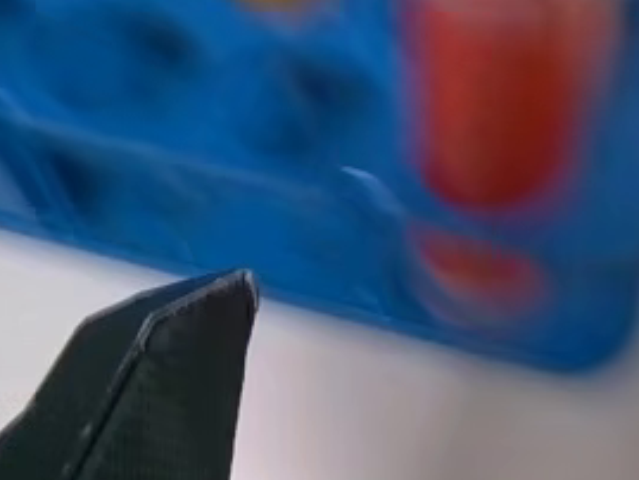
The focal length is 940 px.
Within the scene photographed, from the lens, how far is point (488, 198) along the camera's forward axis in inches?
6.42

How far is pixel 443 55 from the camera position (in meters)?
0.142

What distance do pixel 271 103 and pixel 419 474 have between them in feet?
0.258

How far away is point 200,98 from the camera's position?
192 millimetres

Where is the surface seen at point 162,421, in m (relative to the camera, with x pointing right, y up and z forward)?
(-0.013, -0.015, 0.081)

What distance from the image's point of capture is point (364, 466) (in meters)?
0.189

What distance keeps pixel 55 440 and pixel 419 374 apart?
0.135 m

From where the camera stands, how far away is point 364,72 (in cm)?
19.0

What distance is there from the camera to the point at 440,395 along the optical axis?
0.196 meters

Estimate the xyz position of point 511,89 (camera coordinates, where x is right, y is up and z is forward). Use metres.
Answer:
(0.029, 0.023, 0.141)

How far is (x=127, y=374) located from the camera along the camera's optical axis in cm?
7.7

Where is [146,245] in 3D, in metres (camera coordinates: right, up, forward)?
(-0.037, -0.001, 0.215)

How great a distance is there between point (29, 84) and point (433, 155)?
8.4 centimetres

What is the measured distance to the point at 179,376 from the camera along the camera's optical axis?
0.086m

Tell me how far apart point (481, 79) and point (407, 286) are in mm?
62

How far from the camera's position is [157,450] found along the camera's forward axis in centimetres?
7.9
